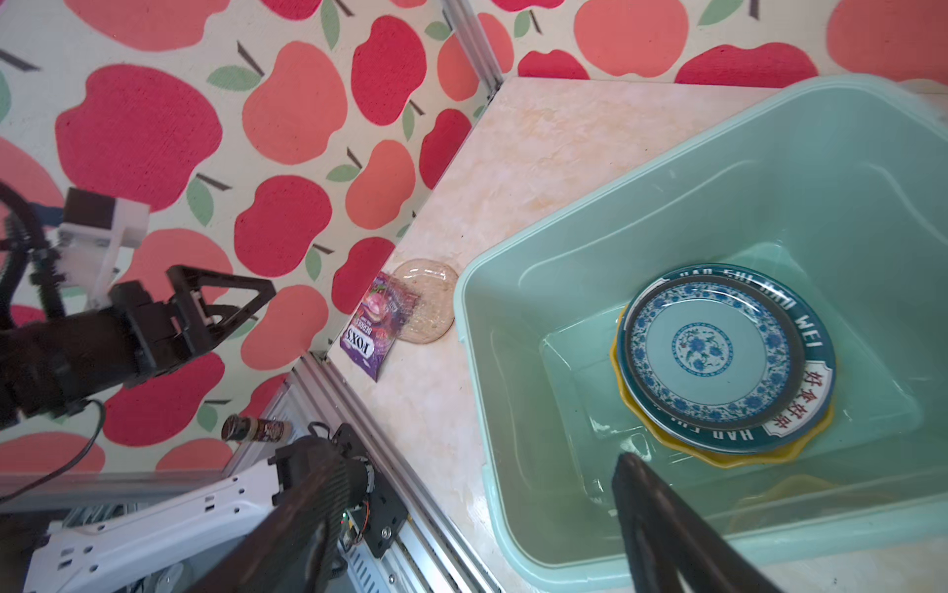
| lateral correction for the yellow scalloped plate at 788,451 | right |
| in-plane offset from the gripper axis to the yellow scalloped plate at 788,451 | right by 27.7 centimeters and down by 17.1 centimeters |
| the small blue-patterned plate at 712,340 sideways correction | right by 25.2 centimeters |
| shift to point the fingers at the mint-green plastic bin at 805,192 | right by 30.8 centimeters and up by 1.9 centimeters |
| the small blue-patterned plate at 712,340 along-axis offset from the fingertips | 22.4 centimeters |
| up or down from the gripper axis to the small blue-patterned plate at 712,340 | down |
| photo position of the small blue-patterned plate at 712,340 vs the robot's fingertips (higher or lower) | higher |
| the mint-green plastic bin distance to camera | 30.8 centimeters |
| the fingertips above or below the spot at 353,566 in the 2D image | above |
